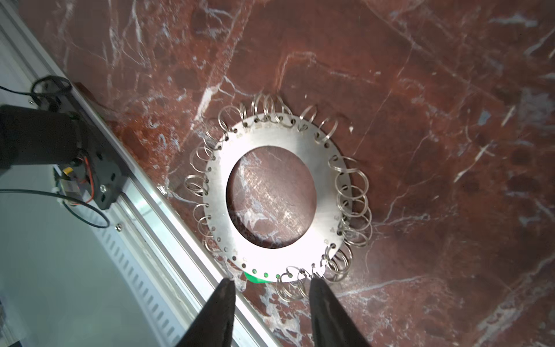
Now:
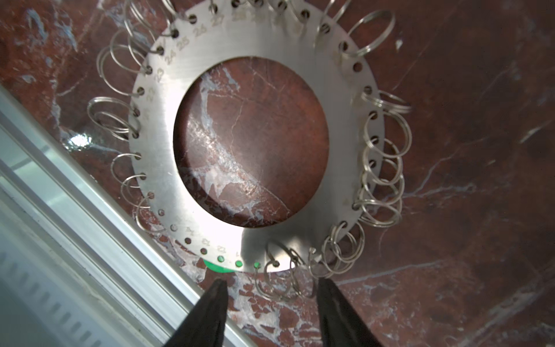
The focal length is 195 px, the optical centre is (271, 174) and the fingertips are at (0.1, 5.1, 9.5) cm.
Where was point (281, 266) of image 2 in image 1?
[293, 277]
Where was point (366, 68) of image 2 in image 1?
[332, 145]
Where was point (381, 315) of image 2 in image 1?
[380, 325]
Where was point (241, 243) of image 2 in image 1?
[266, 260]
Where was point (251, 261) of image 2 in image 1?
[274, 273]
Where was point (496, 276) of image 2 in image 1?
[472, 291]
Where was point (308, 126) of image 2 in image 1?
[302, 181]
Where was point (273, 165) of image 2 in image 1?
[283, 207]
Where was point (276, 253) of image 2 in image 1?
[289, 266]
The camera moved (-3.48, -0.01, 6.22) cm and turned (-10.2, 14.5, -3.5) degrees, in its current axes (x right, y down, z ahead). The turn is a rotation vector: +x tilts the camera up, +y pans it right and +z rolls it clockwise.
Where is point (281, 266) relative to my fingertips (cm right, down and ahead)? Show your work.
Match in image 1: (293, 277)
Lens distortion: small
Corrected for the turn = (293, 277) rotated by (10.2, -14.5, 3.5) degrees = (239, 236)
Shift in x = 239 - 281 = -42 px
Pixels from centre = 239 - 271 = -32 px
Depth = (focal length · move right - pixels from centre · move ahead) / shift = (195 · (-3.48) - (-32) · 6.22) / (-42) = (-678.6 - (-199.04)) / (-42) = -479.56 / (-42) = 11.4 cm
Right of the camera ≈ 0.6 cm
Down from the camera ≈ 5.0 cm
Offset = (right, down, depth) - fingertips = (0.6, 5.0, 11.4) - (0.1, 5.1, 9.5) = (0.5, -0.1, 1.9) cm
Would closing now pinch that exact spot? no
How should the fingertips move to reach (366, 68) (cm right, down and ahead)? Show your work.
Match in image 1: (332, 145)
Lens distortion: small
Corrected for the turn = (332, 145) rotated by (10.2, -14.5, 3.5) degrees = (285, 113)
Shift in x = 285 - 366 = -81 px
Pixels from centre = 285 - 271 = 14 px
Depth = (focal length · move right - pixels from centre · move ahead) / shift = (195 · (-3.48) - 14 · 6.22) / (-81) = (-678.6 - 87.08) / (-81) = -765.68 / (-81) = 9.5 cm
Right of the camera ≈ 4.6 cm
Down from the camera ≈ -4.8 cm
Offset = (right, down, depth) - fingertips = (4.6, -4.8, 9.5) - (0.1, 5.1, 9.5) = (4.5, -9.9, 0.0) cm
Would closing now pinch that exact spot? no
